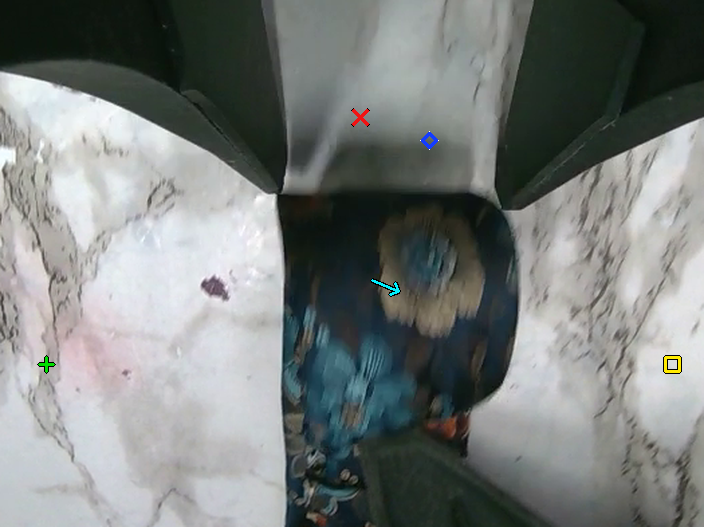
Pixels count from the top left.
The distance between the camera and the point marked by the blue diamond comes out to 0.148 metres.
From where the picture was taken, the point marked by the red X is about 0.149 metres away.
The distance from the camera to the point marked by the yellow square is 0.164 metres.
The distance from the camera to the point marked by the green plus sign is 0.192 metres.
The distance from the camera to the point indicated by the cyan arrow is 0.122 metres.
